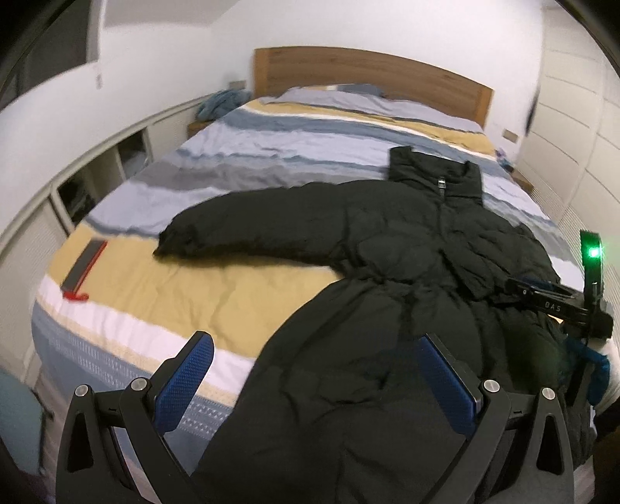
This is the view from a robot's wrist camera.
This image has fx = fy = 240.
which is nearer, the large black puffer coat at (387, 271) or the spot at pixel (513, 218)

The large black puffer coat at (387, 271)

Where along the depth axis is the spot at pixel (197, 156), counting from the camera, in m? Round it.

Approximately 0.69 m

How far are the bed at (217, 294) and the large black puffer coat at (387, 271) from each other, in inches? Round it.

Approximately 10 in

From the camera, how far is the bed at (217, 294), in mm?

Approximately 341 mm

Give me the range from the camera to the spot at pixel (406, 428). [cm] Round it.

Approximately 17 cm

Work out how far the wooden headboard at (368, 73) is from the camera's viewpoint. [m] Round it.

Approximately 1.28 m

